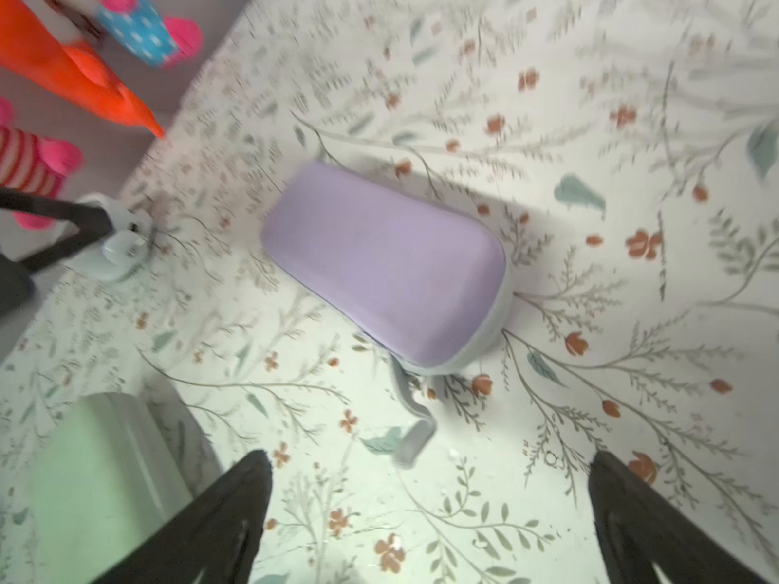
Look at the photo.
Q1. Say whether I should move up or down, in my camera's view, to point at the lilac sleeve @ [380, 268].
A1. up

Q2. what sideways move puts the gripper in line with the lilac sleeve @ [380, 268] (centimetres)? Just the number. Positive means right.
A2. -2.8

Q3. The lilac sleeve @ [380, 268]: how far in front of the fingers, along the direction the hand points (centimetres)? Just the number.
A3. 10.0

